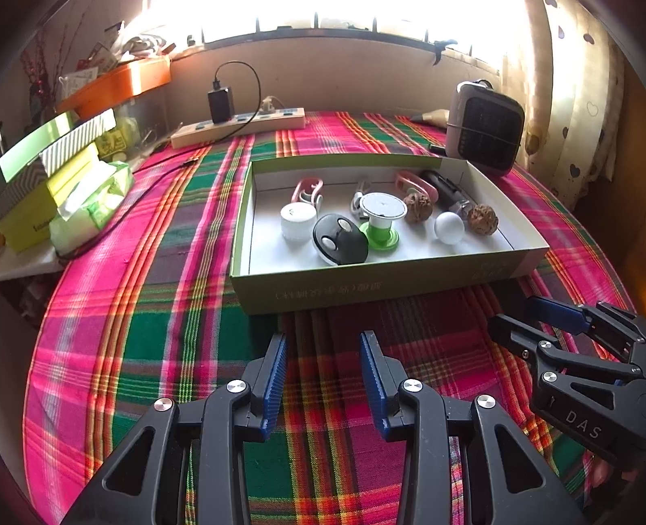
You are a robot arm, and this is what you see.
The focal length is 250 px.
depth diff the spot at pixel x=247, y=201 - the spot at pixel x=320, y=345 ... 1.9 inches
the spot at pixel x=300, y=348 or the spot at pixel x=253, y=146 farther away ... The spot at pixel x=253, y=146
true distance the spot at pixel x=247, y=201 to the spot at pixel x=320, y=345 ... 4.7 inches
the spot at pixel x=155, y=178 depth ... 11.3 inches
depth at the spot at pixel x=297, y=142 ... 13.3 inches
the spot at pixel x=292, y=202 z distance from camera ... 7.5 inches
Euclidean the spot at pixel x=253, y=146–the spot at pixel x=292, y=202 ... 8.2 inches
